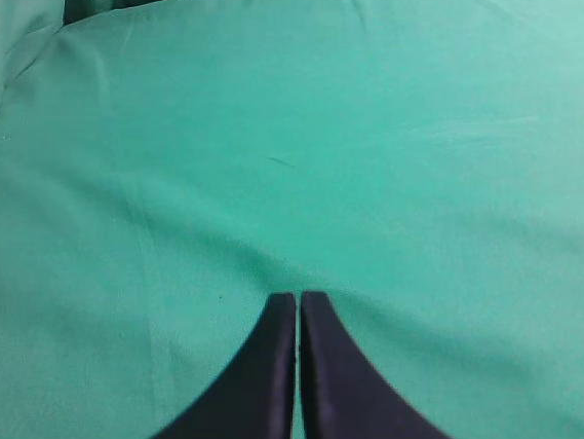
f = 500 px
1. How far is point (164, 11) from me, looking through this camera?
516 mm
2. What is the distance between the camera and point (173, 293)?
284 mm
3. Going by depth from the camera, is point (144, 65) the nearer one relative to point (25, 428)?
No
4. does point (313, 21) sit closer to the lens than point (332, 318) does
No
